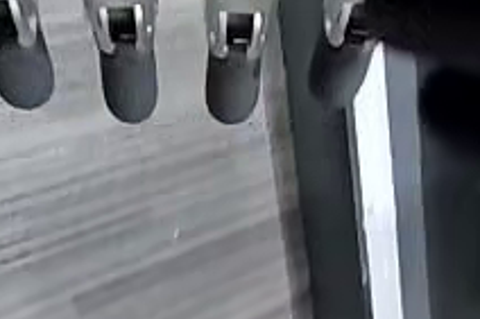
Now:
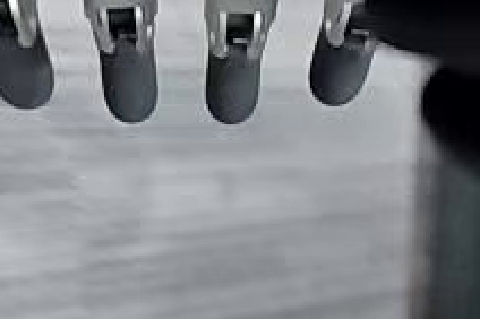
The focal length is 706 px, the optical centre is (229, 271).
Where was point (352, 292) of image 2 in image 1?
[227, 232]
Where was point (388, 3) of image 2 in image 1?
on the gripper
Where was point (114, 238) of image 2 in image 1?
out of view
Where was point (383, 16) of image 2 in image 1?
on the gripper
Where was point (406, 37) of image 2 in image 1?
on the gripper
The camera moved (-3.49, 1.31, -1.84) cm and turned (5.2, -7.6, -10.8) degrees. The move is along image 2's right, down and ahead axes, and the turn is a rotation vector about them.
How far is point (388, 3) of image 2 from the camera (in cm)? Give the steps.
Match in image 1: it moves with the camera, so can't triangulate
Depth by eye ≈ 6.4 cm
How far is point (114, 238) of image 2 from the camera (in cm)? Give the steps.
Match in image 1: out of view, so can't triangulate
Depth by eye ≈ 65.1 cm
